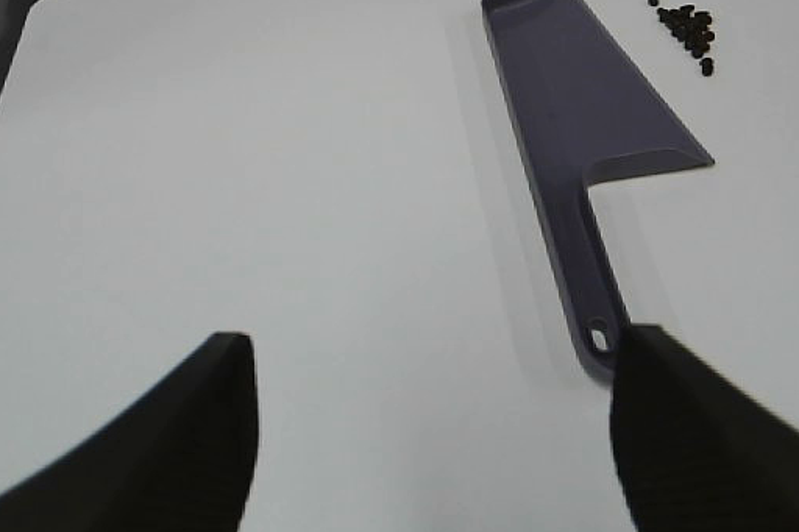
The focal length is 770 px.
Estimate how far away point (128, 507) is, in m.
0.074
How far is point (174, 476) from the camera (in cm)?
8.6
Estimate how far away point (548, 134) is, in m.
0.481
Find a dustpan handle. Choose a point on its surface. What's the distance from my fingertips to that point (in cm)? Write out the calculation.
Where the fingertips would meet: pixel (429, 383), depth ≈ 12.1 cm
Dustpan handle: pixel (596, 311), depth ≈ 39.7 cm
Ahead = object depth − fingertip depth = 39.7 − 12.1 = 27.6 cm
Right of the fingertips ≈ 8.6 cm
Down from the fingertips ≈ 3.5 cm
Distance = √(ahead² + right² + down²) = √(27.6² + 8.6² + 3.5²) = 29.1 cm
